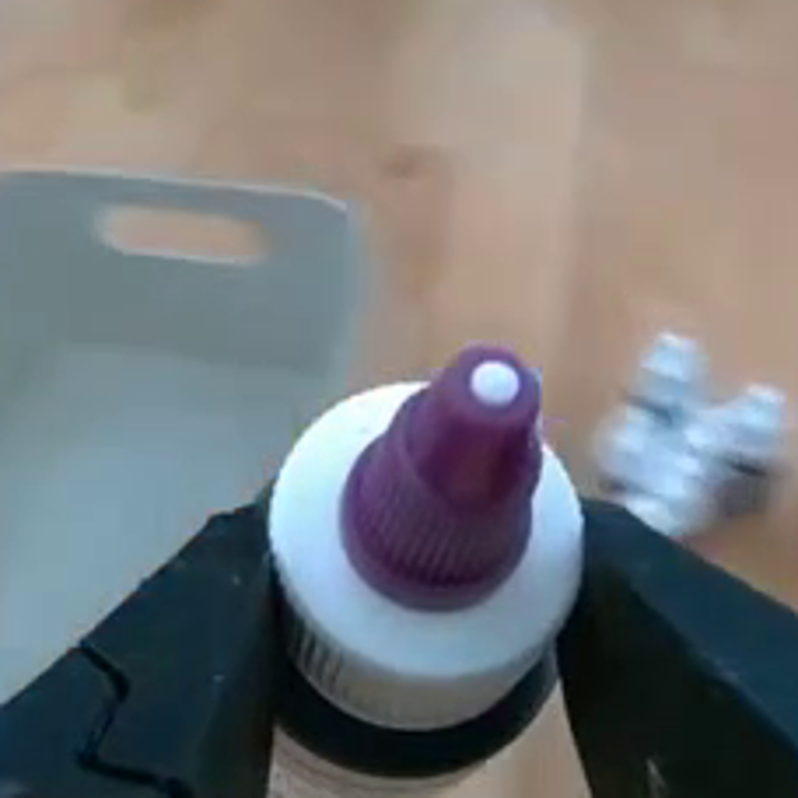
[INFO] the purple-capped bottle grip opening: 2.3 cm.
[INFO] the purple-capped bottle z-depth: 8.3 cm.
